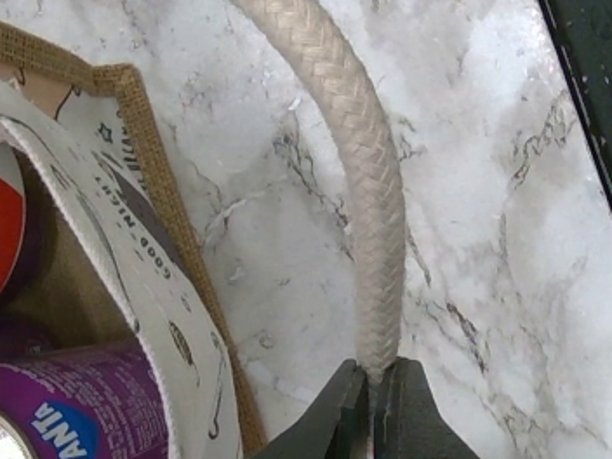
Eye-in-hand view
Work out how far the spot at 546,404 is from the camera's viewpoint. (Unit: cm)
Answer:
Around 25.1cm.
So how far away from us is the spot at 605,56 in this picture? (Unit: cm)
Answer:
It's roughly 25.5cm from the lens.
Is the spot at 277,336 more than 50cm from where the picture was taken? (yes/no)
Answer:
No
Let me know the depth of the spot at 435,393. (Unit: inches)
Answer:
Maybe 10.3in.
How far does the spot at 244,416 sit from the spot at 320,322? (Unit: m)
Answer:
About 0.048m, straight-line.
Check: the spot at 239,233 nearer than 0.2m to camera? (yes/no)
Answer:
No
